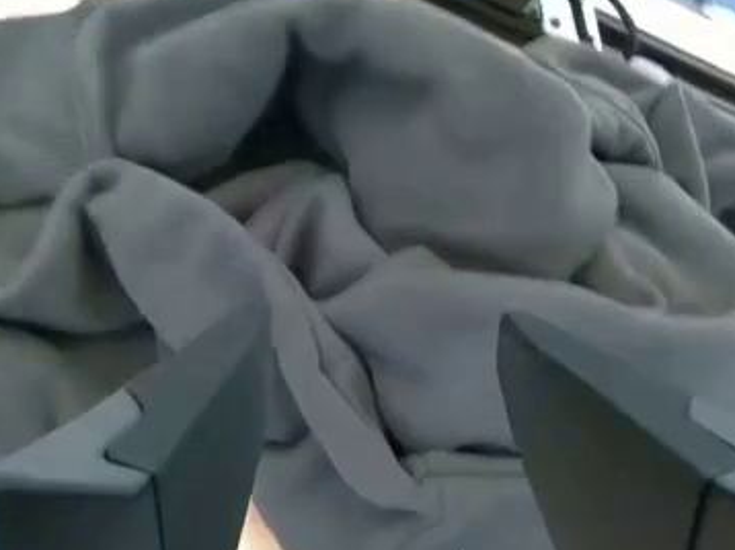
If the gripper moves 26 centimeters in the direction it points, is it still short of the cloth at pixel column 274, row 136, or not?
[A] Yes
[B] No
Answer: [B] No
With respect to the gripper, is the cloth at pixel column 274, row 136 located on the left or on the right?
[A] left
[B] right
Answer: [A] left
